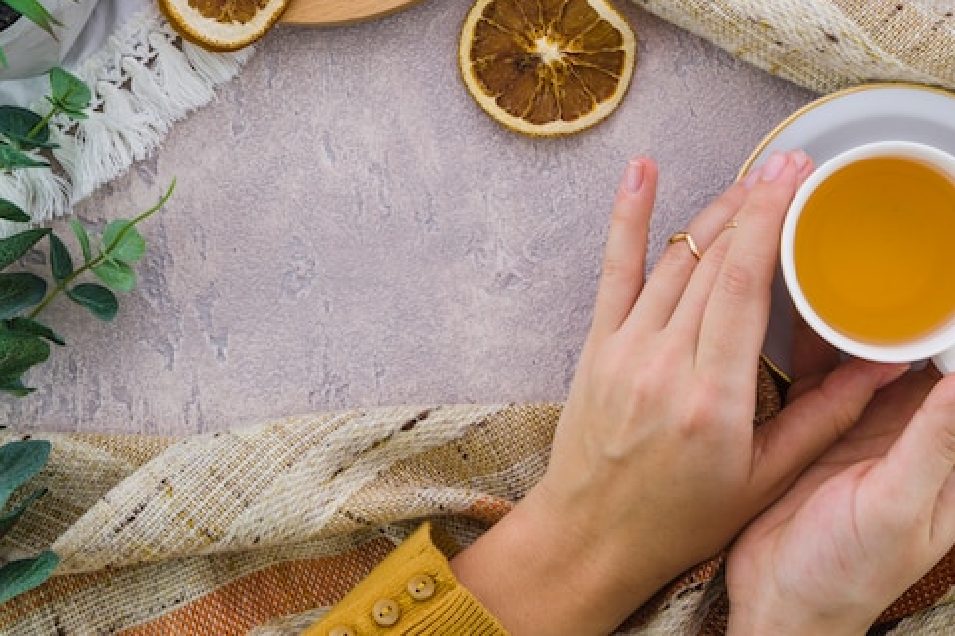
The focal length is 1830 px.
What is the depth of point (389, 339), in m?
0.837
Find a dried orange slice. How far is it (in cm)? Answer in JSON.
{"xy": [545, 52], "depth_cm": 81.3}
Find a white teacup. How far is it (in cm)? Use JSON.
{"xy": [896, 252], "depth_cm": 74.7}
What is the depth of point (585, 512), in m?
0.771
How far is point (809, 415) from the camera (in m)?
0.762
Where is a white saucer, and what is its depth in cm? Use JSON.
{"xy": [934, 131], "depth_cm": 77.9}
